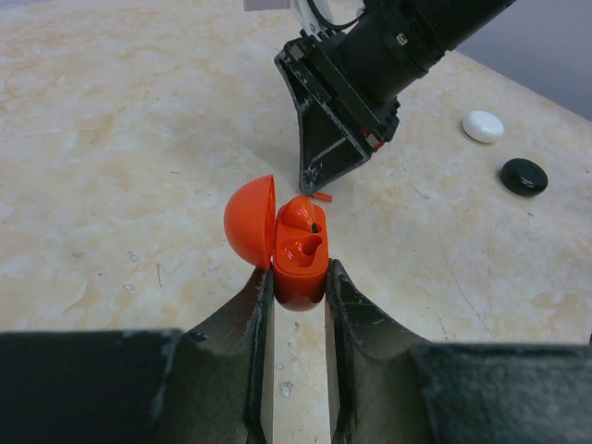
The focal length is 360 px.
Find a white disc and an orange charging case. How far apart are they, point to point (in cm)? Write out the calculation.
White disc: at (483, 126), depth ≈ 43.6 cm
Orange charging case: at (301, 264), depth ≈ 13.1 cm
Difference in the image plane ≈ 25.8 cm
Depth difference = 43.6 − 13.1 = 30.5 cm
Total distance = √(difference in the image plane² + depth difference²) = √(25.8² + 30.5²) = 39.9 cm
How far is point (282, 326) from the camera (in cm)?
25.7
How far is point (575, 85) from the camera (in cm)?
57.8
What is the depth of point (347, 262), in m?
0.301
